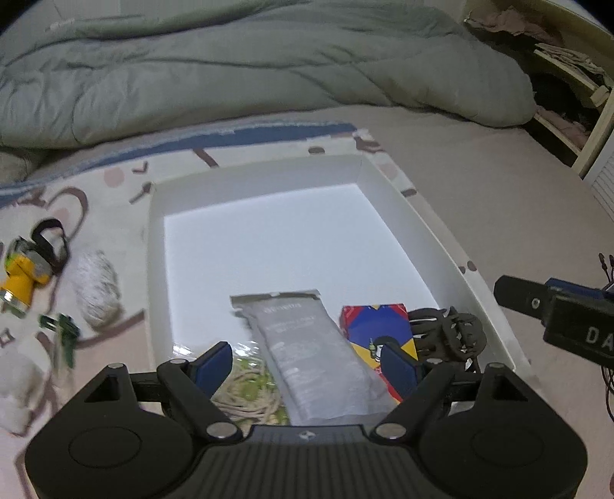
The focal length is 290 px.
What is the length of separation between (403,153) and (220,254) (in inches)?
15.56

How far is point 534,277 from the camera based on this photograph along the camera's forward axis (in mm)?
346

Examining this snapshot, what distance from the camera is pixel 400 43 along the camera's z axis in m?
0.546

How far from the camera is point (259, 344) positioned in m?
0.215

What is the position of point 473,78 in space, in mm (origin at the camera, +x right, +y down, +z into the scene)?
(512, -622, 603)

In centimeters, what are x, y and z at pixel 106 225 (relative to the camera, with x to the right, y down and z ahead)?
(-25.5, -7.1, 29.8)

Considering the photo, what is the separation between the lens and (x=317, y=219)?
0.341m

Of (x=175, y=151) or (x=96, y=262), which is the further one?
(x=175, y=151)

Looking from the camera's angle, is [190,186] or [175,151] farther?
[175,151]

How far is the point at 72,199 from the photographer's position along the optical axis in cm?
30.0

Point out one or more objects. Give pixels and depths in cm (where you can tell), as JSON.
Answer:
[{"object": "grey foil pouch", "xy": [307, 346], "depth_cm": 21.2}, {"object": "grey-green duvet", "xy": [250, 69], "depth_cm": 46.7}, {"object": "white yarn ball", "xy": [96, 288], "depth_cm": 21.5}, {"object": "yellow headlamp", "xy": [23, 276]}, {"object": "white shallow box", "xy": [388, 184], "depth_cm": 32.8}]

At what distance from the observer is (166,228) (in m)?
0.310

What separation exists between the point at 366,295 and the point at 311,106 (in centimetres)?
47.4

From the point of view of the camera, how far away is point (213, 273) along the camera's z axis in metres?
0.282

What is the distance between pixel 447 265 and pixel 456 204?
210 mm

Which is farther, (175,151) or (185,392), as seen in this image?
(175,151)

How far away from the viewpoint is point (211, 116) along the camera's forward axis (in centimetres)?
48.1

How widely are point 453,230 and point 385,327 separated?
0.751 ft
